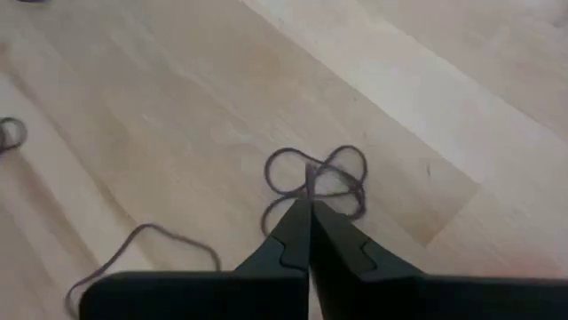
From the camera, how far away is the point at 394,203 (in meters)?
0.18

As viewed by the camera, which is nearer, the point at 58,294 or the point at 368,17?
the point at 368,17

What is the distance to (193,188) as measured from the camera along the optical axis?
0.22 metres

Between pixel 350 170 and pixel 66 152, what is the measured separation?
25.3 cm

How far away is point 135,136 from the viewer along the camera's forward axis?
23.9cm

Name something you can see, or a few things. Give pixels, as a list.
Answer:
- dark rubber band (316, 180)

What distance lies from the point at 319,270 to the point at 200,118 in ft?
0.55

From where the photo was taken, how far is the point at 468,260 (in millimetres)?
163

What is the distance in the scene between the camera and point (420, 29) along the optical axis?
0.18 m

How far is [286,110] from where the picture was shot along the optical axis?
0.20 metres

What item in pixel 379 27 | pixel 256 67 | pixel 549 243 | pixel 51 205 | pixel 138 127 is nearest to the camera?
pixel 549 243

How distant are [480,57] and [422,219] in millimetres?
103

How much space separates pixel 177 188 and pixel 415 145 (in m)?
0.17

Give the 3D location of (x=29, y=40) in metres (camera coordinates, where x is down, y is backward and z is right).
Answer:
(-0.122, -0.288, -0.258)

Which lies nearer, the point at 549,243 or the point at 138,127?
the point at 549,243

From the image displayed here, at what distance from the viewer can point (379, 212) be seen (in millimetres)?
179

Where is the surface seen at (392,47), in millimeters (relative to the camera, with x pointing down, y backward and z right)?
(-74, -186, 70)

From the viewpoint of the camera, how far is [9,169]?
0.28 metres
